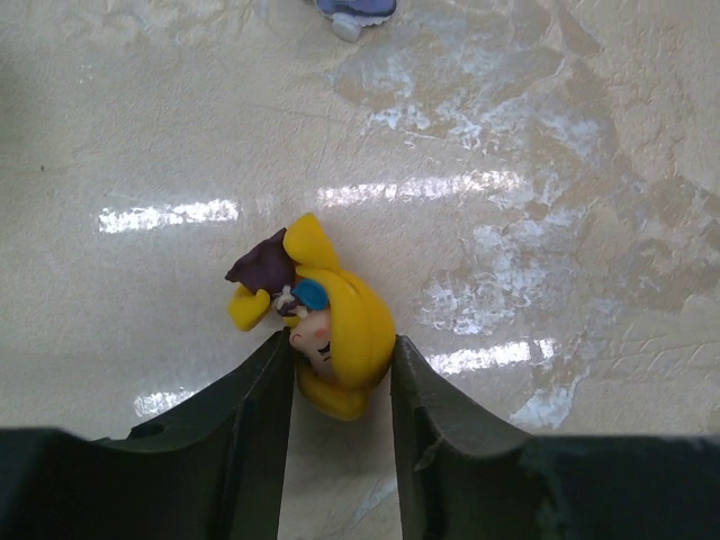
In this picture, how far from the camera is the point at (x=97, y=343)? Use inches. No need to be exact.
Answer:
6 in
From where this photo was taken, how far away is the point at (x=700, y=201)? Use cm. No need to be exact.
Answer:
16 cm
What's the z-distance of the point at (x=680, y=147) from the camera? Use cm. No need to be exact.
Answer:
16 cm
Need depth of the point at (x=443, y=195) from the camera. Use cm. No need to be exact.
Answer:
16 cm
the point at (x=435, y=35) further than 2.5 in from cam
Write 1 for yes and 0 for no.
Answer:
1
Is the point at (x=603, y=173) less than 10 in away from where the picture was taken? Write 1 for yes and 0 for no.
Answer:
1
